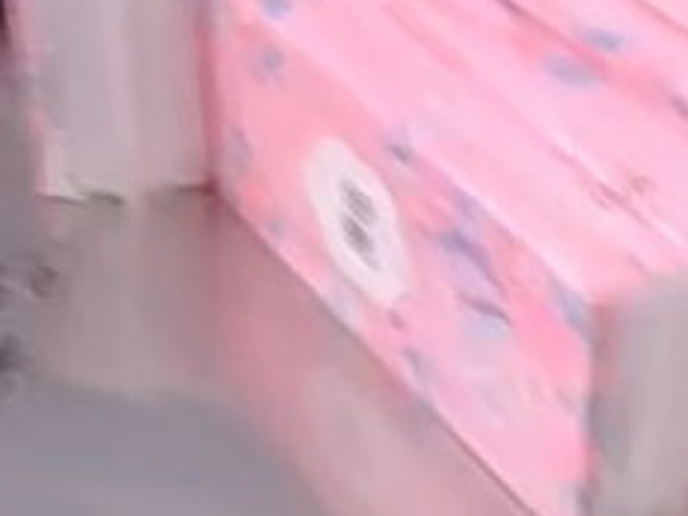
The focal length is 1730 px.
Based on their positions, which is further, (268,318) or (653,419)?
(268,318)

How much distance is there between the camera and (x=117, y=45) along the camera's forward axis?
71.3 cm

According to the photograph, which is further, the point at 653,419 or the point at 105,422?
the point at 105,422

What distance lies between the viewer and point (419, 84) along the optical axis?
0.64 metres

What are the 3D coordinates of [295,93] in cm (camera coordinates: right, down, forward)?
(-1.9, -6.5, 67.6)

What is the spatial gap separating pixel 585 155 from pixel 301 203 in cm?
14.6

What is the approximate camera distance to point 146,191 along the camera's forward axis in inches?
30.32

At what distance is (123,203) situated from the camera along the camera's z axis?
773 millimetres

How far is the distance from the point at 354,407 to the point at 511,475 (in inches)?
3.88

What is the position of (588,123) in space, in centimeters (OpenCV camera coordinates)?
(8.7, -4.8, 62.5)

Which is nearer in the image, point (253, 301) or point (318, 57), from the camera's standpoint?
point (318, 57)

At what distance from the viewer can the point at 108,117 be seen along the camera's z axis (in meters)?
0.74

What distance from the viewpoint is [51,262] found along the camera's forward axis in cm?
76.2

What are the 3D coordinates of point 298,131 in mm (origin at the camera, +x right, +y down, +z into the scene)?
(-18, -50, 687)

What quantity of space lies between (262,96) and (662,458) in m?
0.21

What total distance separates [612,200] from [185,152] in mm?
221

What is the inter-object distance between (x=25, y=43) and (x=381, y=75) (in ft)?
0.54

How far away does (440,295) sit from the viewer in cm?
65.1

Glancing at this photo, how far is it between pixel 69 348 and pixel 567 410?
0.879 feet

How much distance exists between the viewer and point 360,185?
0.67 m

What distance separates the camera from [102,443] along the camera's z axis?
2.536 ft
